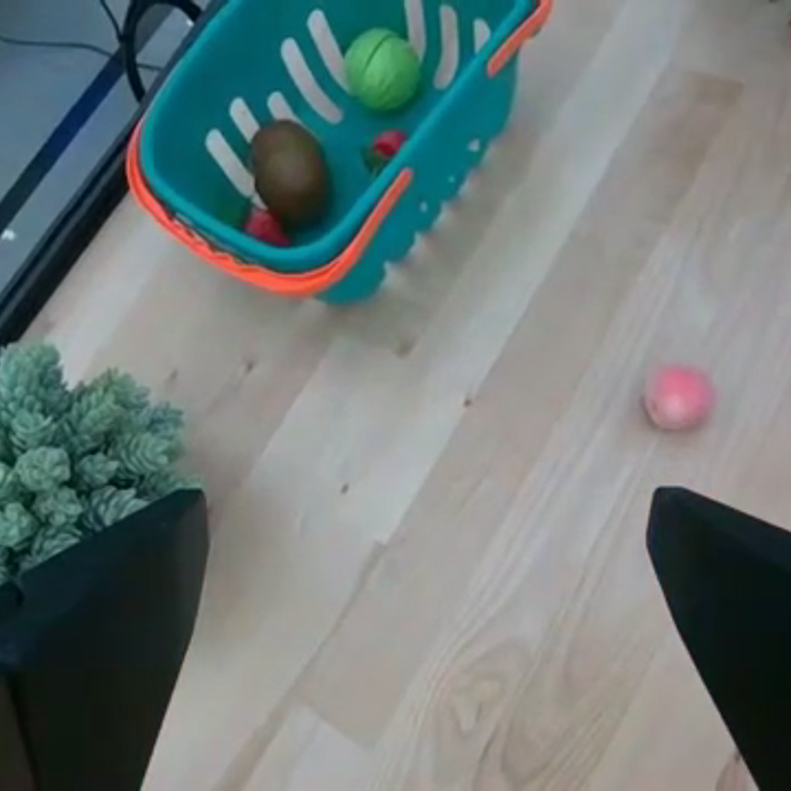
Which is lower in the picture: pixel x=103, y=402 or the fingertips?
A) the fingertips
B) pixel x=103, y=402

A)

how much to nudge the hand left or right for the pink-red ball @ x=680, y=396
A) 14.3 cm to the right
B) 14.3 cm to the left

A)

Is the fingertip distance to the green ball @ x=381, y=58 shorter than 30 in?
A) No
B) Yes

B)

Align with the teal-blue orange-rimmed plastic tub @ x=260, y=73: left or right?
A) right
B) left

B)

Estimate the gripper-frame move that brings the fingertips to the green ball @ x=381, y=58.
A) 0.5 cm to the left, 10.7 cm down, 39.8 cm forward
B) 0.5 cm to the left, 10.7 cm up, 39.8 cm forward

B)

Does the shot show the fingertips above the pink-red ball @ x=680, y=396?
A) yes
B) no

B)

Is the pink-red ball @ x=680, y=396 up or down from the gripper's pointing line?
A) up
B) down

B)

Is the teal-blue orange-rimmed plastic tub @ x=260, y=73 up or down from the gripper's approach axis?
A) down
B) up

B)

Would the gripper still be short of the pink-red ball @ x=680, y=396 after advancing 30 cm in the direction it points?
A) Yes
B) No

B)

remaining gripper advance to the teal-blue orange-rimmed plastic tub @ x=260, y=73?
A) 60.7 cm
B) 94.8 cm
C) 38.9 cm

C)

